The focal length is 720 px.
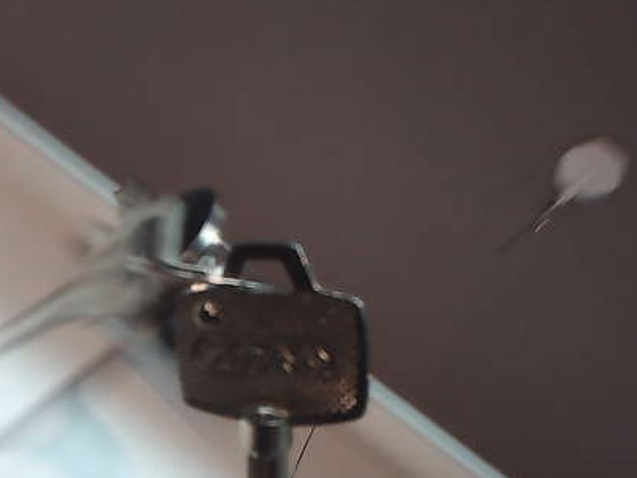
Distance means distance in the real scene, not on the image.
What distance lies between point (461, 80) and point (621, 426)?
255mm

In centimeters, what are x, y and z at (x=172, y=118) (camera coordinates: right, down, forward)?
(-8.7, -7.2, 43.7)

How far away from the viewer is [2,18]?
0.439m

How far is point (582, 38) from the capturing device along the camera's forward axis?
0.325m

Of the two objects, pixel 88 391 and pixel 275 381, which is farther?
pixel 88 391

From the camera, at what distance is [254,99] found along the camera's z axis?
407mm

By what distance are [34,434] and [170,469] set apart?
81 mm

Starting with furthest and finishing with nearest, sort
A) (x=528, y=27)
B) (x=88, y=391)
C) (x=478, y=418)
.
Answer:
(x=478, y=418)
(x=88, y=391)
(x=528, y=27)

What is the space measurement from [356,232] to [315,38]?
122mm

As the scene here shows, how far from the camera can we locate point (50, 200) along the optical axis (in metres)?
0.486

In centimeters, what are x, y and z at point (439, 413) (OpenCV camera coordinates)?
(8.7, 12.6, 51.6)

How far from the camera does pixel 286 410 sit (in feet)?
0.316

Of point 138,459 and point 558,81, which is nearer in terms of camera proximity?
point 558,81

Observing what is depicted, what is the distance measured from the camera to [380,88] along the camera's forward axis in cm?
37.5

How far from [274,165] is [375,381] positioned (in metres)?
0.198

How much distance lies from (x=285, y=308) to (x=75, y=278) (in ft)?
1.288

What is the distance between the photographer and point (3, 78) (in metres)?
0.469

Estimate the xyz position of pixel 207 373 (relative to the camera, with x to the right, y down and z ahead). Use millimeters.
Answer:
(-15, 18, 97)

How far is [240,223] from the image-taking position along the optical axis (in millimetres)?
471

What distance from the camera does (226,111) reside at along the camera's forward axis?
420mm

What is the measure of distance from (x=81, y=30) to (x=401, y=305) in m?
0.252

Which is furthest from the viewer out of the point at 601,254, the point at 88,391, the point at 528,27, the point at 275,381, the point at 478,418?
the point at 478,418

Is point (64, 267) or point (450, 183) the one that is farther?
point (64, 267)
